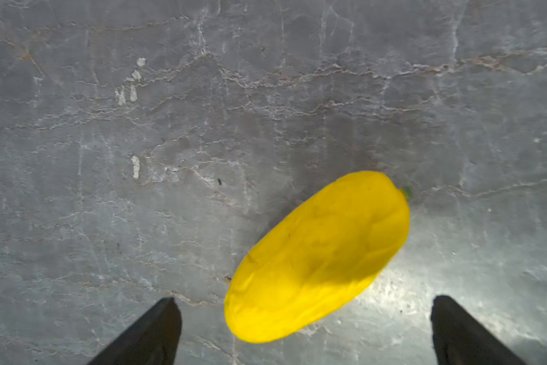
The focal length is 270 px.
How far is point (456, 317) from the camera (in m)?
0.084
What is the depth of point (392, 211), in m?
0.116
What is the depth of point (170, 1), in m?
0.175
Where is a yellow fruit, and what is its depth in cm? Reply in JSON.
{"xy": [324, 252], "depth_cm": 11.8}
